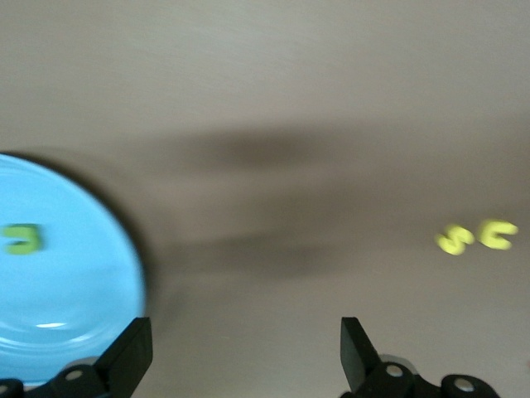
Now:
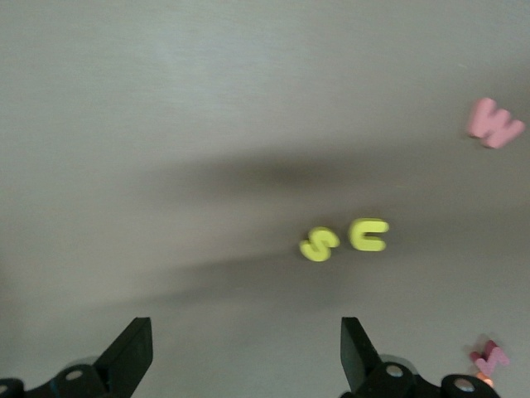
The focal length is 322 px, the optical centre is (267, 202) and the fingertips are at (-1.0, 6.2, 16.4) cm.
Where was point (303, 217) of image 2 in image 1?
[439, 214]
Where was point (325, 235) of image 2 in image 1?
[461, 232]
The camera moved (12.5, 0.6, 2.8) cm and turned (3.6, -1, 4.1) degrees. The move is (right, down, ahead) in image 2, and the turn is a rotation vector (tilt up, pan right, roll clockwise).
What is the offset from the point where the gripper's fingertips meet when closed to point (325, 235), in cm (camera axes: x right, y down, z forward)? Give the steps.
In image 1: (461, 232)
Lens distortion: small
With the camera's turn undone = (461, 232) rotated by (-3.6, 1, -4.1) degrees = (472, 239)
Shift in x = 472 − 325 = 147 px
Pixels from centre = 472 − 267 = 205 px
Depth = (focal length × move right − pixels from centre × move ahead) / shift = (322 × 12.5 − 205 × 2.8) / 147 = (4025 − 574) / 147 = 3451 / 147 = 23.5 cm
Right of the camera = (x − centre x) × depth / focal length = (325 − 267) × 23.5 / 322 = 4.2 cm
Down from the camera = (y − centre y) × depth / focal length = (235 − 202) × 23.5 / 322 = 2.4 cm
From the fingertips = (right, down, depth) − fingertips = (4.2, 2.4, 23.5) − (-1.0, 6.2, 16.4) = (5.2, -3.8, 7.1) cm
Between the fingers? no
